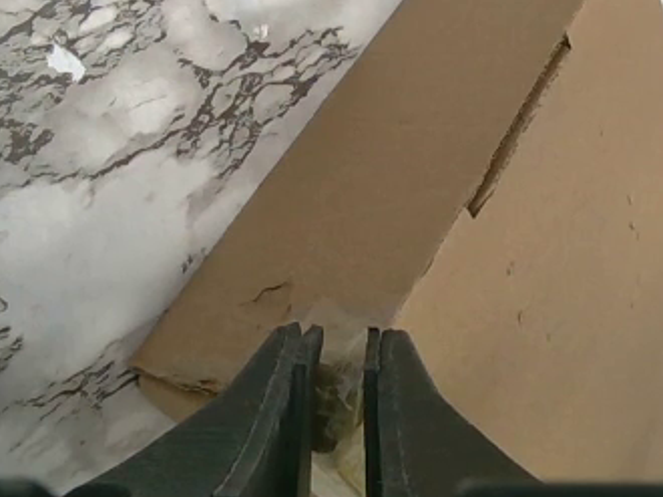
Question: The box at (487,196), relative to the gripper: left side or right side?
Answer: right

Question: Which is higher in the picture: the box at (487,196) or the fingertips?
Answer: The box at (487,196)

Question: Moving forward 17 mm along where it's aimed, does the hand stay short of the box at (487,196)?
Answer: Yes

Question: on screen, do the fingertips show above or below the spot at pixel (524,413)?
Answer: Above

